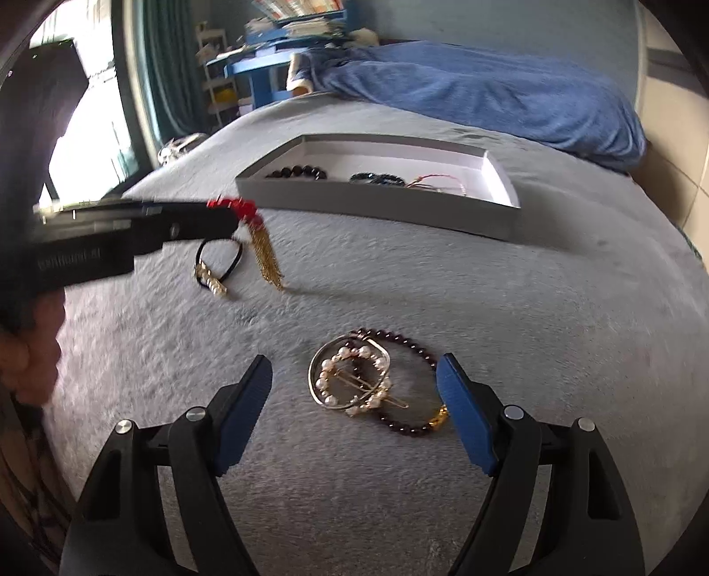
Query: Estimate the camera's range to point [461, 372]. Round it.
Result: 9 cm.
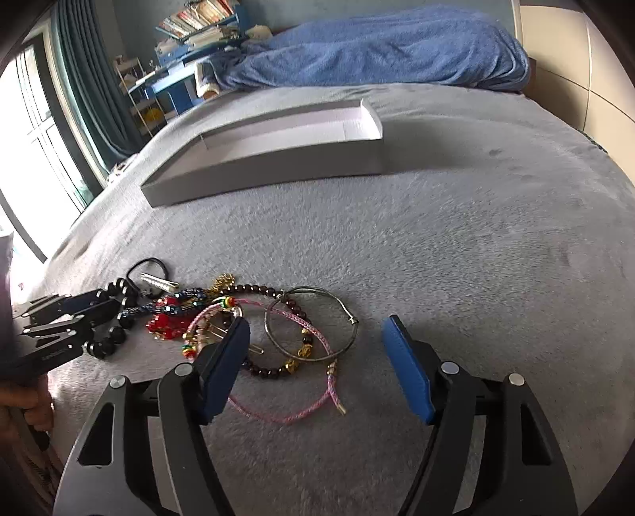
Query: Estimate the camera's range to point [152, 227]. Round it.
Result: 24 cm.
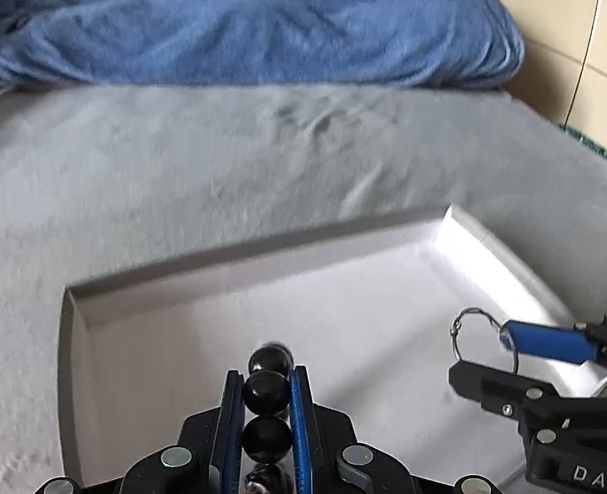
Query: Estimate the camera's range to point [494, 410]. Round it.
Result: 14 cm.
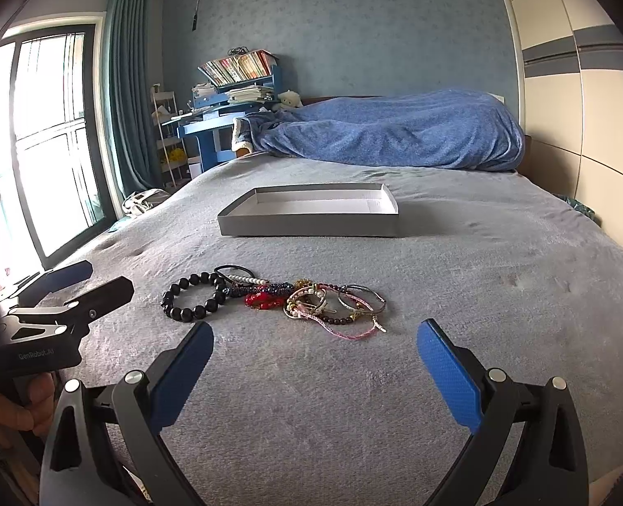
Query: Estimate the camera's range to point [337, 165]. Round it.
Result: 99 cm.
